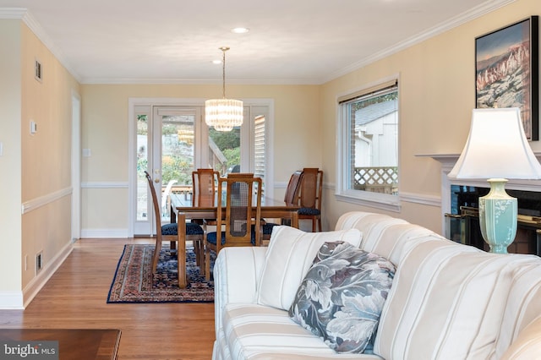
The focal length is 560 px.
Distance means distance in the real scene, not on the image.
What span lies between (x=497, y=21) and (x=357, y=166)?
3.27 m

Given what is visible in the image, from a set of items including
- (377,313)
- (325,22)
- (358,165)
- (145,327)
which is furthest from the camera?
(358,165)

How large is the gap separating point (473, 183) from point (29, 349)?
11.0 feet

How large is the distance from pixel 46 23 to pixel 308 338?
3.76m

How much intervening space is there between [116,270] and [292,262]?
359 cm

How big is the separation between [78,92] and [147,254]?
2.62 m

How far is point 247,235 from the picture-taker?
16.2ft

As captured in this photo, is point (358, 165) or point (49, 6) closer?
point (49, 6)

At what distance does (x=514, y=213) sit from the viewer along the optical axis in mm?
2371

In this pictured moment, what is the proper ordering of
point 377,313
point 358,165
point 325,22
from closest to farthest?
point 377,313
point 325,22
point 358,165

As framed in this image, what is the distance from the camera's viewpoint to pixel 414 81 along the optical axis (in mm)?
5336

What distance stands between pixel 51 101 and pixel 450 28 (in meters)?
3.86

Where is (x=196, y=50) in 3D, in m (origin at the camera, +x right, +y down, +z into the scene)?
(-0.78, -1.37, 5.88)

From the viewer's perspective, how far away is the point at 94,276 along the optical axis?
543 cm

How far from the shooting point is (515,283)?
1.50m

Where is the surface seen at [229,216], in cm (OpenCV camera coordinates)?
(-36, 32, 486)

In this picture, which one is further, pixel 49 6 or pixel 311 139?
pixel 311 139

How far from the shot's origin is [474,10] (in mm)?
4281

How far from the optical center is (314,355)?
2004mm

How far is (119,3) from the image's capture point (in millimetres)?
4109

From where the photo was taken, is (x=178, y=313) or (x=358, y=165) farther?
(x=358, y=165)

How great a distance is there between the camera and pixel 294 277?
8.58ft

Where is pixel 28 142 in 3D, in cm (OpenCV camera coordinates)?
(-197, -31, 453)
